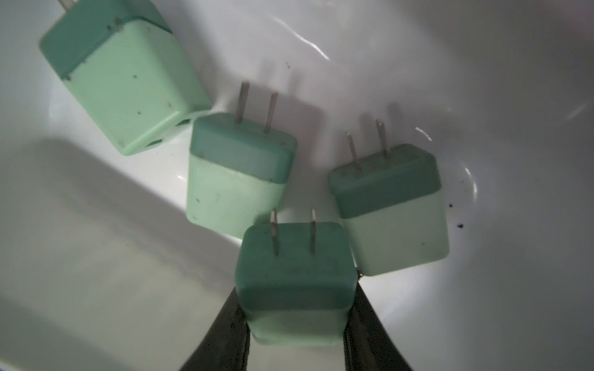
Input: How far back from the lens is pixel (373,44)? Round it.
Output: ~9 cm
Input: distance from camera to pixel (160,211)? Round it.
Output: ~12 cm
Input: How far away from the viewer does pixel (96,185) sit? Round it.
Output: ~12 cm
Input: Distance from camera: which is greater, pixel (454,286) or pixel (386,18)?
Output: pixel (454,286)
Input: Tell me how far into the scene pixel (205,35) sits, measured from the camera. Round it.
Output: ~9 cm
